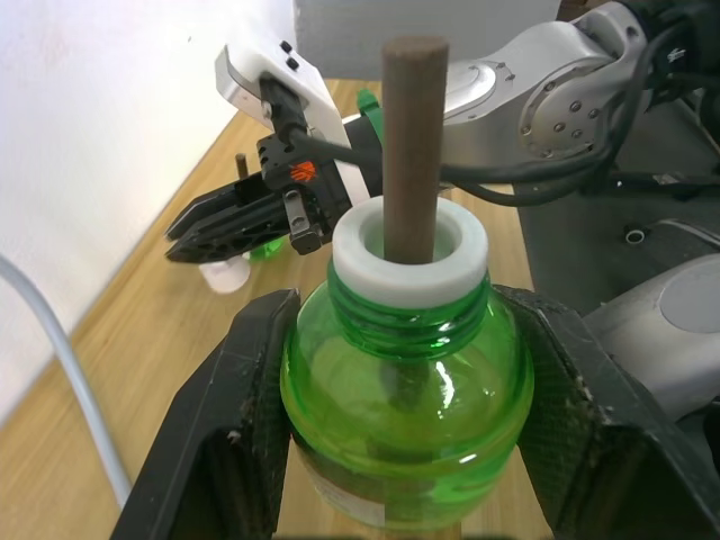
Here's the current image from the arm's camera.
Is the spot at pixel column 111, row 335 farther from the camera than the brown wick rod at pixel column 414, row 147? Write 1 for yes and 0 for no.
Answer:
1
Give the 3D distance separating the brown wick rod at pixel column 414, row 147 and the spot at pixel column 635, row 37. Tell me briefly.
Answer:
Roughly 7.9 inches.
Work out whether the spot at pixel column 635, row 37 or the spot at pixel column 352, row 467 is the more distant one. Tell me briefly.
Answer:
The spot at pixel column 635, row 37.
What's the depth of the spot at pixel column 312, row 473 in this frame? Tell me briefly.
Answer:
Looks like 3.0 inches.
